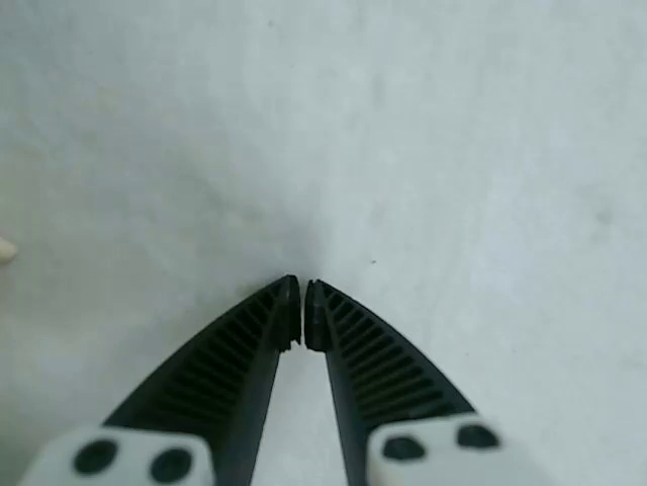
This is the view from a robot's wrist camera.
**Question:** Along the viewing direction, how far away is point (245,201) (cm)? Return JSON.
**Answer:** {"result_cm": 13.5}

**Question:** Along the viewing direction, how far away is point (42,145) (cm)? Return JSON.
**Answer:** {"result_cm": 12.3}

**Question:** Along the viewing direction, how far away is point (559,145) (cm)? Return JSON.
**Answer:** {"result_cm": 14.7}

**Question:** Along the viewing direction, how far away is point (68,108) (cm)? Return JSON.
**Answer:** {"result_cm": 12.2}

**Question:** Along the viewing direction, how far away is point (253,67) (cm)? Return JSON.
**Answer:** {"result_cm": 12.6}

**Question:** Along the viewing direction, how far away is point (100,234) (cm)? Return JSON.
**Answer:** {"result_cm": 13.0}

